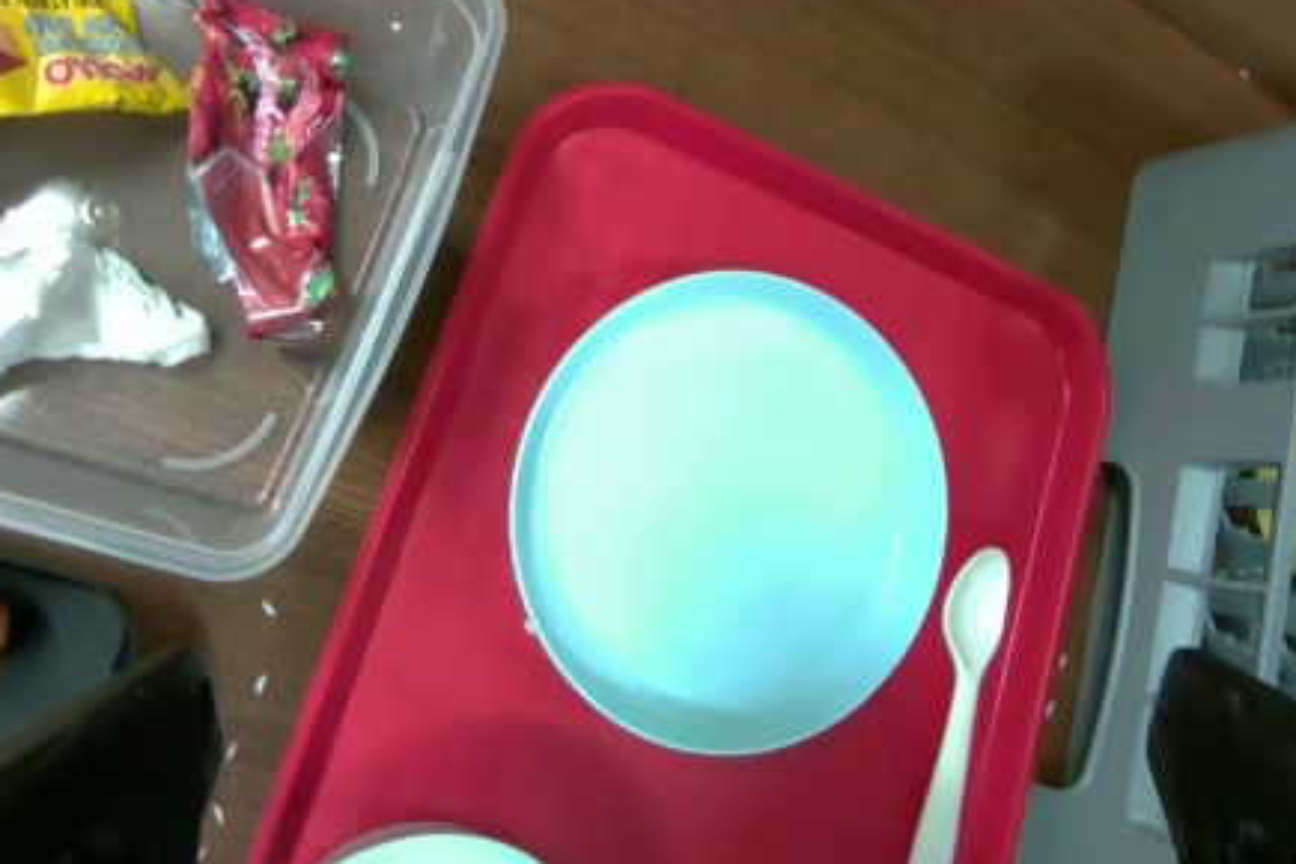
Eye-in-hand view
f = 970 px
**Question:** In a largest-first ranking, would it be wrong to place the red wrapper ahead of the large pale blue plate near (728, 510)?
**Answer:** yes

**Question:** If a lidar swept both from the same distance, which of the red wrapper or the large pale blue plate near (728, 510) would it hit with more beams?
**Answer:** the large pale blue plate

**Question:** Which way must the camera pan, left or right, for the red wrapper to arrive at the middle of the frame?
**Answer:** left

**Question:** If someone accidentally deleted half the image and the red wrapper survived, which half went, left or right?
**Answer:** right

